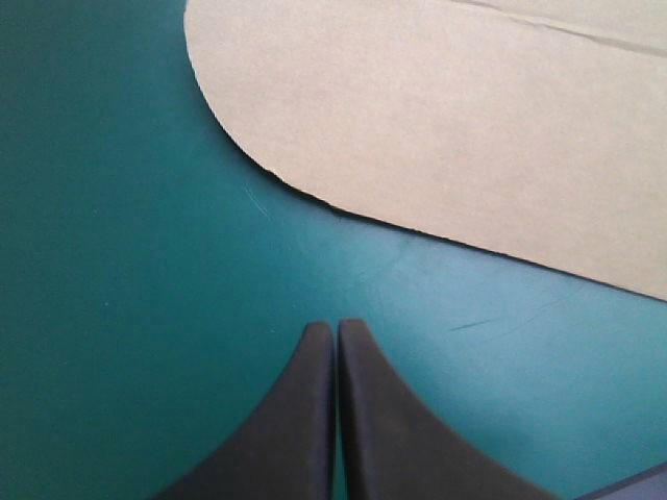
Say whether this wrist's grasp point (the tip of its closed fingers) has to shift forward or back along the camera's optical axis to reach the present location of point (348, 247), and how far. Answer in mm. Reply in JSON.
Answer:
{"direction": "forward", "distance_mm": 91}

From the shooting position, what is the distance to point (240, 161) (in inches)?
8.83

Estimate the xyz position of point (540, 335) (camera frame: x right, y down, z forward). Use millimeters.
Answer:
(79, 42, 195)

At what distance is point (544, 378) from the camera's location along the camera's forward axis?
0.628 feet

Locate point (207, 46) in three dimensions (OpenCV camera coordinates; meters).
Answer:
(-0.056, -0.082, 0.238)

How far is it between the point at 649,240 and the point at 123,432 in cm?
21.6

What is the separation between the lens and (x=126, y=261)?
22.1cm

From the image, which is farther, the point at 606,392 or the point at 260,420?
the point at 606,392

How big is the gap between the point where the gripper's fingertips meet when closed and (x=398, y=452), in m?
0.053

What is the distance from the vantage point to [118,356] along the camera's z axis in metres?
0.212

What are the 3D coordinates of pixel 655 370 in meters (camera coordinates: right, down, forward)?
(0.117, 0.053, 0.188)

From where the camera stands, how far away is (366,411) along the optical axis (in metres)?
0.079

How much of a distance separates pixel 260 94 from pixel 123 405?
0.142 meters

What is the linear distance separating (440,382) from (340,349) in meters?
0.108

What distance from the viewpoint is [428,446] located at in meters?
0.069

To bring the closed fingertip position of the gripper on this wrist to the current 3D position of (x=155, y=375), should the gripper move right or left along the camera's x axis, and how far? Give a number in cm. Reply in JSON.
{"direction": "left", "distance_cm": 7.1}

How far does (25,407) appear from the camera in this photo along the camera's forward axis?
212 mm

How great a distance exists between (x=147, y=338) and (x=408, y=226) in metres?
0.116

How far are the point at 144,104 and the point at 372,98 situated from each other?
0.340ft

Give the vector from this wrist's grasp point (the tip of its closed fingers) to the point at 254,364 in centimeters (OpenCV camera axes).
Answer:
(-3.1, 2.4, 8.5)

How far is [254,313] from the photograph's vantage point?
0.687ft

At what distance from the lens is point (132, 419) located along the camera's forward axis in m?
0.206

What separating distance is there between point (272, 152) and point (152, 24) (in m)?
0.089

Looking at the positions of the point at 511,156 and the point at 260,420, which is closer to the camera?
the point at 260,420
